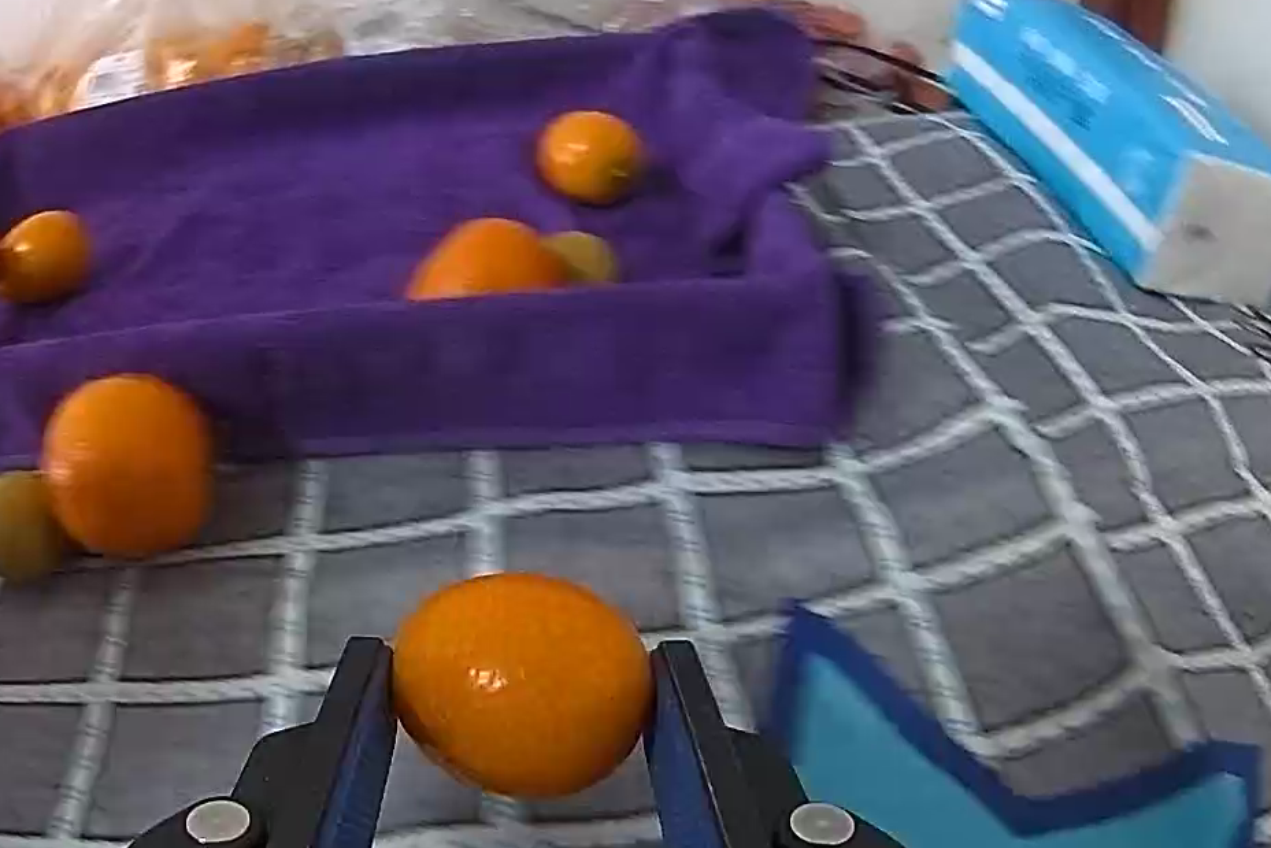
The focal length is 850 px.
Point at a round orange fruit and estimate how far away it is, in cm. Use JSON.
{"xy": [522, 681], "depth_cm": 10.1}
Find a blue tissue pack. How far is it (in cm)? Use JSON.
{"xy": [1162, 174], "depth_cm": 19.8}
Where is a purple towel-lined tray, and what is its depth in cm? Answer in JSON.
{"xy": [265, 218], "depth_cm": 29.5}
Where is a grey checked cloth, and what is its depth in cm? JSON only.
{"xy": [1116, 521], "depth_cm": 15.8}
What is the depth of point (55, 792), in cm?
13.8
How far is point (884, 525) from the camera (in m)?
0.169
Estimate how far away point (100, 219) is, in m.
0.313
